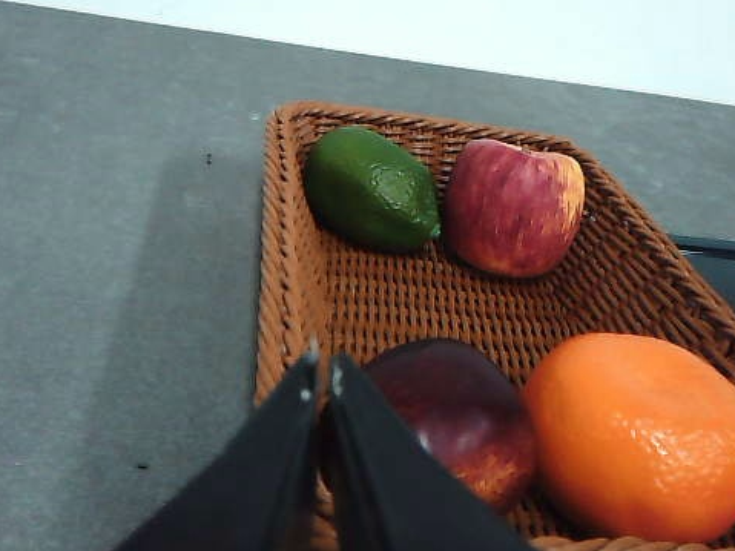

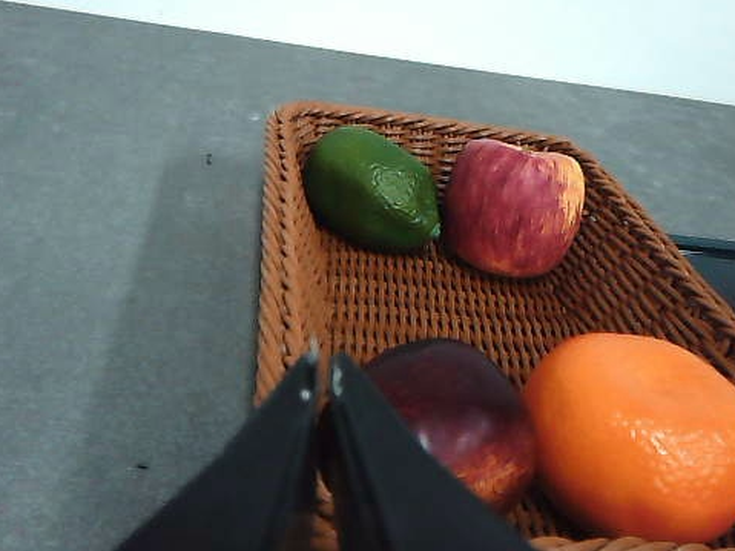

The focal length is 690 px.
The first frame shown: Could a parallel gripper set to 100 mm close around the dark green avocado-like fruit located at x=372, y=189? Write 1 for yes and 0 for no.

1

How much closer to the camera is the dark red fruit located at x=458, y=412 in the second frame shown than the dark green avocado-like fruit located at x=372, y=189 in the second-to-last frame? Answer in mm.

148 mm

